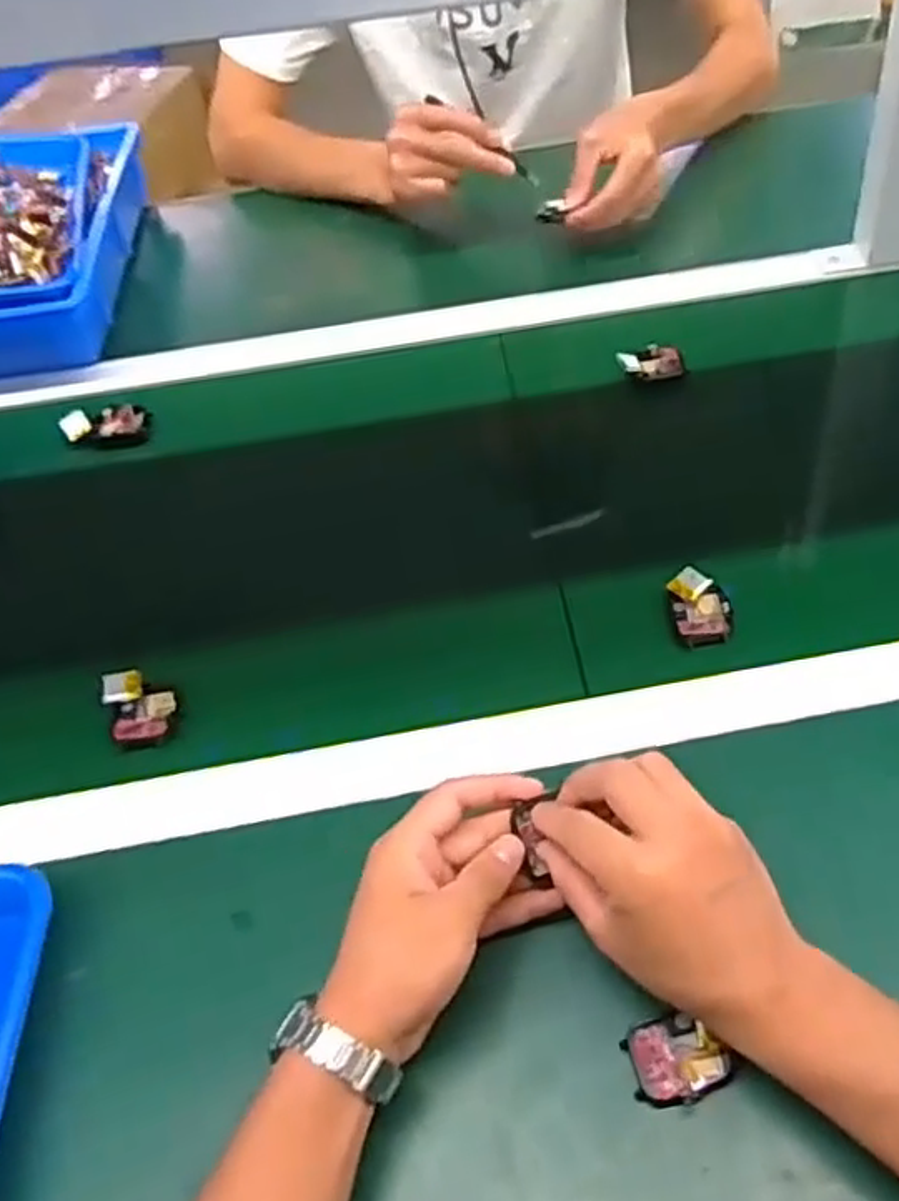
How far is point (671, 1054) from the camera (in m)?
0.430
